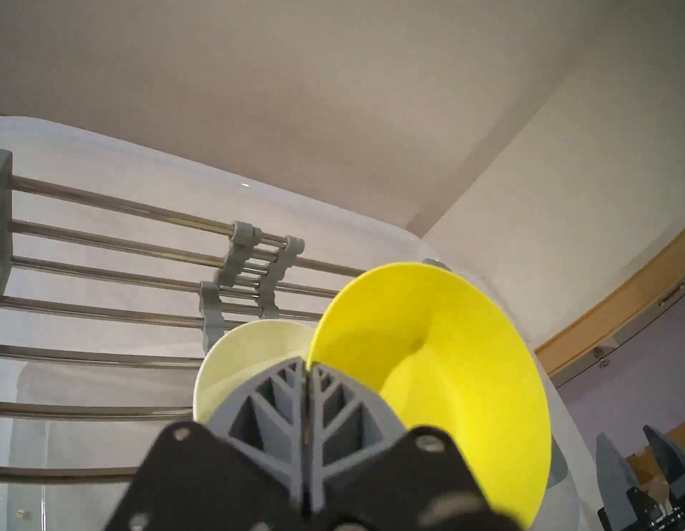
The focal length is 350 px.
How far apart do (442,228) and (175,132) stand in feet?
3.134

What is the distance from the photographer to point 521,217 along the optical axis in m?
1.092

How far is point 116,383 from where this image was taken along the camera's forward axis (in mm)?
309

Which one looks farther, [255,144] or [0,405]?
[255,144]

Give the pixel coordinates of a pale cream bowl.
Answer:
(247,349)

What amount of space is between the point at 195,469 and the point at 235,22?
2.789 feet

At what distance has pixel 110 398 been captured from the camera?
11.66 inches

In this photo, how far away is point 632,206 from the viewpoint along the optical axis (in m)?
0.846

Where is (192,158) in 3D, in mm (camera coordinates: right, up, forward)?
(-389, 284, 872)

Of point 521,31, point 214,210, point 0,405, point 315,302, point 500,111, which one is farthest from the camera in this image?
point 500,111

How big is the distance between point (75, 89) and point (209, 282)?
74.5 centimetres

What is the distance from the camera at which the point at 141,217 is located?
0.674 ft

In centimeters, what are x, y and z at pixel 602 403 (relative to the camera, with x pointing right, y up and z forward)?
(133.5, -69.6, 165.4)

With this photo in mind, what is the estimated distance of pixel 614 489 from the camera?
23.0 centimetres

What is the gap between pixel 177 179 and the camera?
0.218m

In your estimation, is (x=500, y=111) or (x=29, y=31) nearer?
(x=29, y=31)

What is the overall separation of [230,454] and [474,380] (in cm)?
16.0

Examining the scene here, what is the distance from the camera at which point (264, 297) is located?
29.0cm
